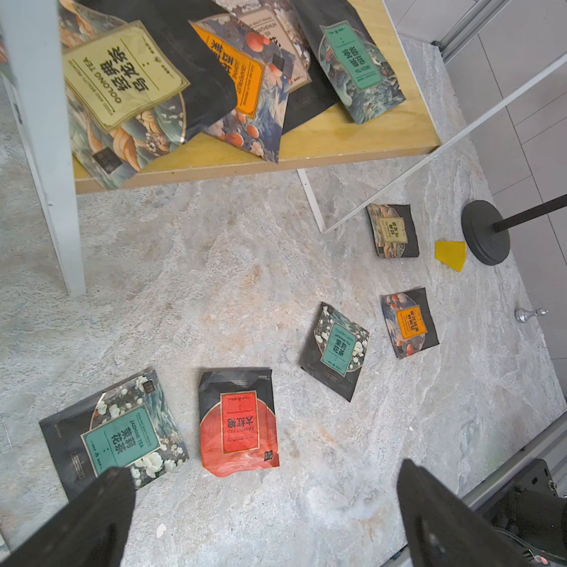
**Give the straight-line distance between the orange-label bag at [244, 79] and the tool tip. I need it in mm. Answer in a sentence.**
The gap from the gripper tips to the orange-label bag at [244, 79] is around 183 millimeters.

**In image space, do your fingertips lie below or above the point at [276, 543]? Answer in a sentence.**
In the picture, the fingertips are above the point at [276, 543].

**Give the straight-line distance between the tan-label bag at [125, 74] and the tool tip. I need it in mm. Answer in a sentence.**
The gap from the gripper tips to the tan-label bag at [125, 74] is around 169 millimeters.

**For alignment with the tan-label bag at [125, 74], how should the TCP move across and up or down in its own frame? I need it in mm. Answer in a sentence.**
In gripper coordinates, pointing the fingers straight at the tan-label bag at [125, 74] calls for a shift of 65 millimeters to the left and 108 millimeters up.

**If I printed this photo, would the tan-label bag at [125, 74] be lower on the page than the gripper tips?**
No.

